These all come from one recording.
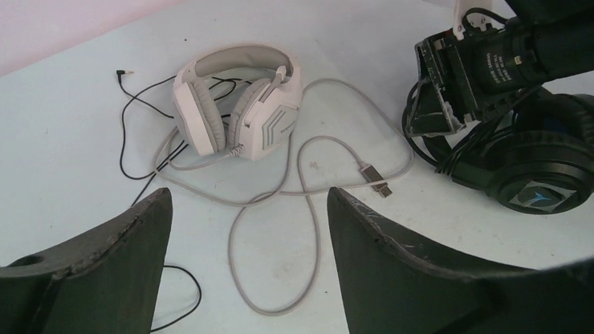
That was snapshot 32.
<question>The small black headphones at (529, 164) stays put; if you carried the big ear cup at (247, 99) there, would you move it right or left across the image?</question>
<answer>Right.</answer>
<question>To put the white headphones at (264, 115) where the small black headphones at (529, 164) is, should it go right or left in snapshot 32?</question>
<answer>Right.</answer>
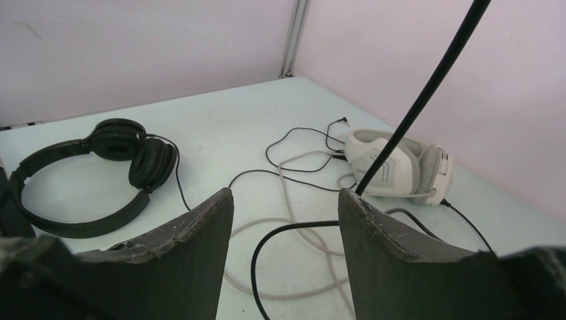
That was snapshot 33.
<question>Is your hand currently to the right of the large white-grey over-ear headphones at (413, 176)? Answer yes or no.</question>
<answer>No.</answer>
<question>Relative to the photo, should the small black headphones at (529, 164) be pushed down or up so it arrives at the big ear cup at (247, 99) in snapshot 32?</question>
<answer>Up.</answer>
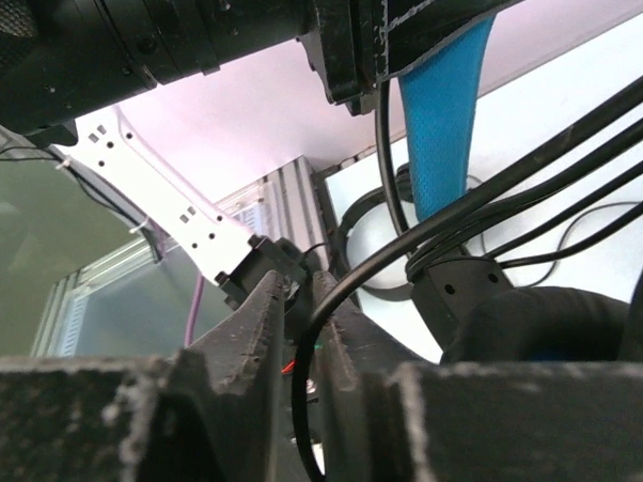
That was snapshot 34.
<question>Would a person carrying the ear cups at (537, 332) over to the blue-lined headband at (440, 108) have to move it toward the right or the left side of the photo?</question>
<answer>Left.</answer>
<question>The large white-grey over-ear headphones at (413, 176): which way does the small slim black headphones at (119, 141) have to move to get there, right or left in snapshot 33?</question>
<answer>Right.</answer>
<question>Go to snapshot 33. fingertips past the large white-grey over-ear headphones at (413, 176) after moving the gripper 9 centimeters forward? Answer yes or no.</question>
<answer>No.</answer>
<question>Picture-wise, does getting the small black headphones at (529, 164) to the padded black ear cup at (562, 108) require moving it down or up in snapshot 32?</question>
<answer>Up.</answer>
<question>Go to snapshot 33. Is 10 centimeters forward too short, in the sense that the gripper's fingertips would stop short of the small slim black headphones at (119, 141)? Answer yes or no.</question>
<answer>Yes.</answer>
